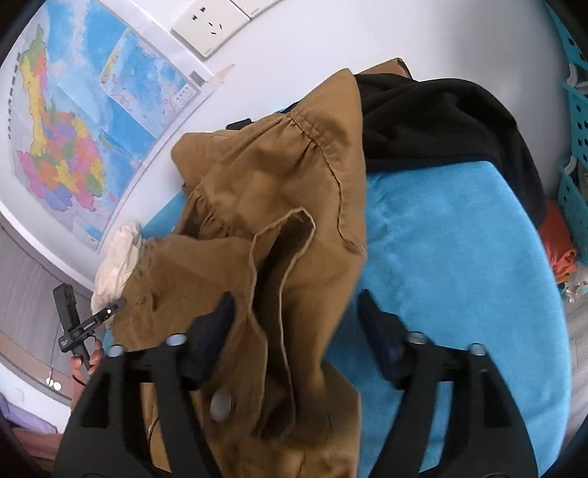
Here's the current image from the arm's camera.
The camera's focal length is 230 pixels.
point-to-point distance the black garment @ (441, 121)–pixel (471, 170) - 42 mm.
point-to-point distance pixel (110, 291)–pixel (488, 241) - 608 mm.
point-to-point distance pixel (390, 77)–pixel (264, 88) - 170 mm.
